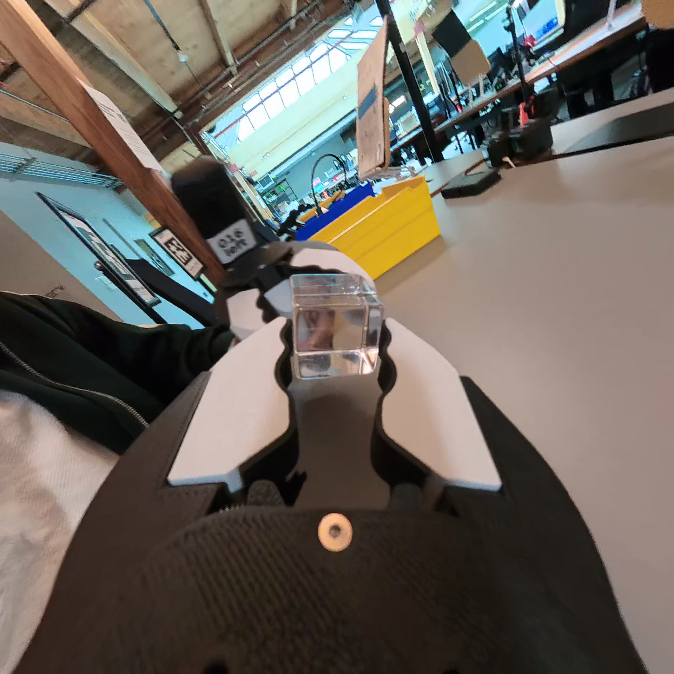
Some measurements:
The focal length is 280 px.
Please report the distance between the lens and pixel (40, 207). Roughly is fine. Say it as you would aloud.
three hundred thirty-one centimetres
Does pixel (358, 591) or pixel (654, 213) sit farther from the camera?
pixel (654, 213)
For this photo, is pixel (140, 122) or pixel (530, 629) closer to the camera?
pixel (530, 629)
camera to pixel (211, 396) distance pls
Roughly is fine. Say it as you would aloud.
eight centimetres
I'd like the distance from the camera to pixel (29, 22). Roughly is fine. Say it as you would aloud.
one hundred twenty-nine centimetres
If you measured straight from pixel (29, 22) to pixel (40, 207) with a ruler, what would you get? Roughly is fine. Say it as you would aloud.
two hundred ninety centimetres
